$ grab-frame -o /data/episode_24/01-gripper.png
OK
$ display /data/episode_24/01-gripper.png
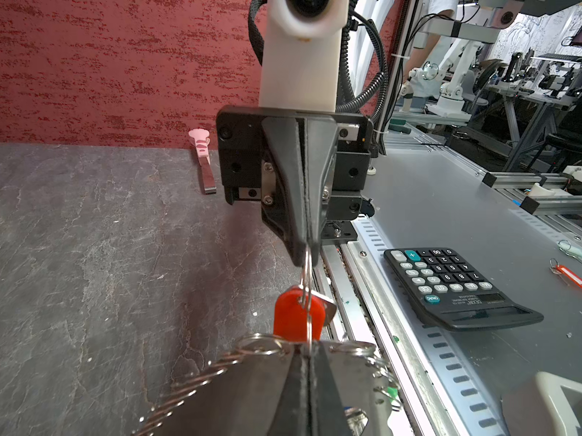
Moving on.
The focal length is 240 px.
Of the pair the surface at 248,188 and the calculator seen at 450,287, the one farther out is the calculator seen at 450,287.
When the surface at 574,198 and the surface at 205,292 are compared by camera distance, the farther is the surface at 574,198.
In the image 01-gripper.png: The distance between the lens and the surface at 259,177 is 17.3 cm.
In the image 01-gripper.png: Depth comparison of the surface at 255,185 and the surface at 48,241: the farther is the surface at 48,241.
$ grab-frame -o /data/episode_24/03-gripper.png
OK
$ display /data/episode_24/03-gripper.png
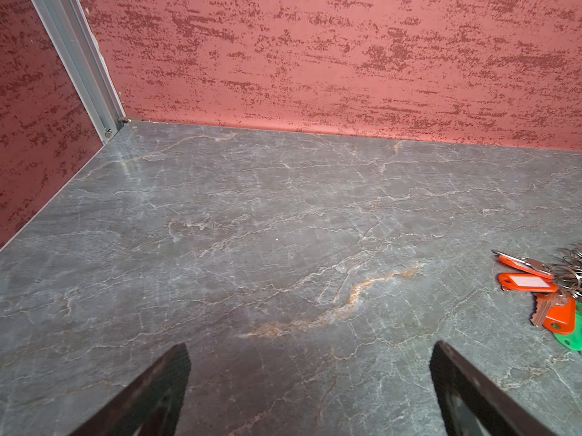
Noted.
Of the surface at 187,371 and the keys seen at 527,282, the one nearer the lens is the surface at 187,371.
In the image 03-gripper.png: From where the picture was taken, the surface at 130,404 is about 7.1 cm away.
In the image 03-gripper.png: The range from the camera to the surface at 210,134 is 38.2 cm.
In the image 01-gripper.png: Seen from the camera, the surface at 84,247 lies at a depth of 33.8 cm.
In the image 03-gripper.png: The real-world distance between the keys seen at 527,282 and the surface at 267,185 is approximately 28.8 cm.
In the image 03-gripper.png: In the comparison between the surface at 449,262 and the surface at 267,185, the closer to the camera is the surface at 449,262.
